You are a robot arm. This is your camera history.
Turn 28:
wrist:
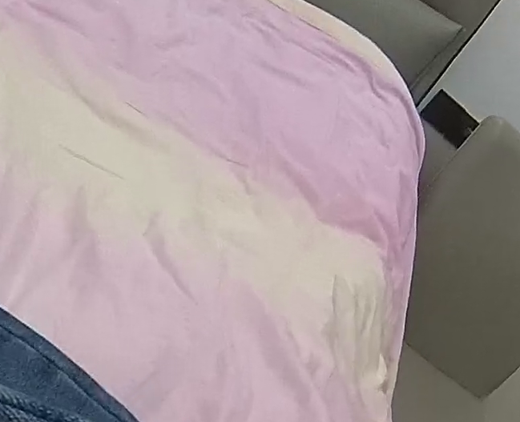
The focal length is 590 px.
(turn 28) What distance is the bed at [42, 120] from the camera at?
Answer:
54.4 centimetres
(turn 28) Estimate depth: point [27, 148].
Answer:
50.2 centimetres
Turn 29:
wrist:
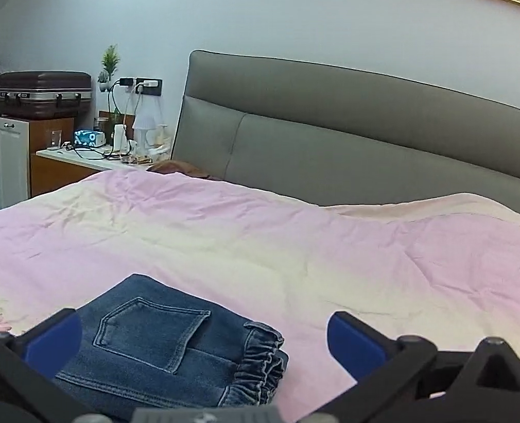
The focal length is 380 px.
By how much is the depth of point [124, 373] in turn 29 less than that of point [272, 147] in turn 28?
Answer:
30.5 centimetres
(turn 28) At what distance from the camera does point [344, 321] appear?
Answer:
60.6 centimetres
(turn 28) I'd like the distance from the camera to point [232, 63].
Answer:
80.4 centimetres
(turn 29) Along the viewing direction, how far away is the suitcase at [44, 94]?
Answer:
199.2 centimetres
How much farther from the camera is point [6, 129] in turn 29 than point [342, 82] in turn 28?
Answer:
115.9 centimetres
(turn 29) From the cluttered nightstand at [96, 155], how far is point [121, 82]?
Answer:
52.6 centimetres
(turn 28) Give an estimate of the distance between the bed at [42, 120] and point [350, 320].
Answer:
36.8 centimetres
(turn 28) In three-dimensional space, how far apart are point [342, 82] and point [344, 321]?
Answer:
44.2 centimetres
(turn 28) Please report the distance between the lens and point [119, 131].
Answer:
61.0 centimetres
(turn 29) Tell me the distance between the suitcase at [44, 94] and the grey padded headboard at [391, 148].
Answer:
194.1 centimetres
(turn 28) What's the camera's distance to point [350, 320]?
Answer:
62.1 centimetres
